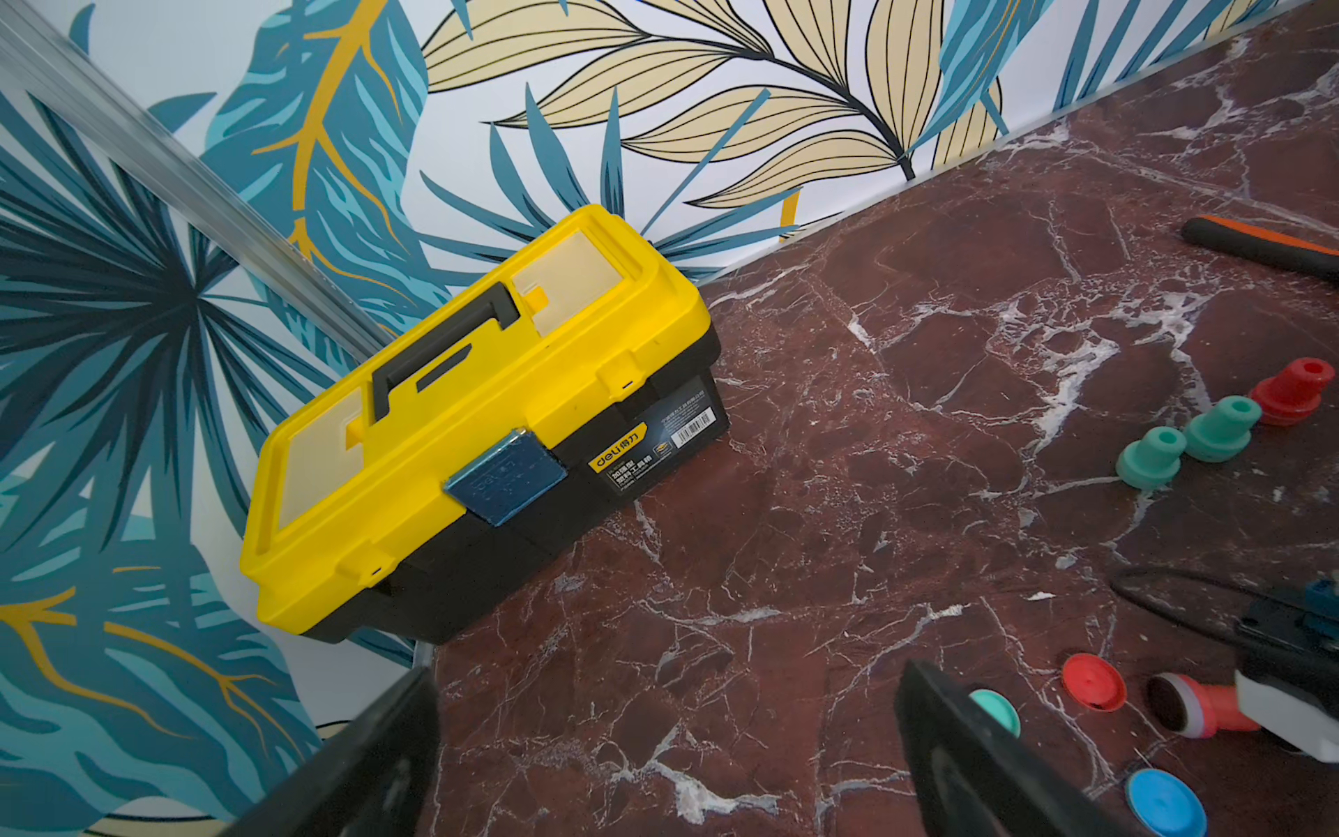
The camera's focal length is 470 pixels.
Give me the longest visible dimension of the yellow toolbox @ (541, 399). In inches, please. 13.9in
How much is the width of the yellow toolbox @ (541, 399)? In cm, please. 21.6cm
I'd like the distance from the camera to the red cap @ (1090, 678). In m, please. 0.262m
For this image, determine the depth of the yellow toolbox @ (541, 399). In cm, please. 31.4cm
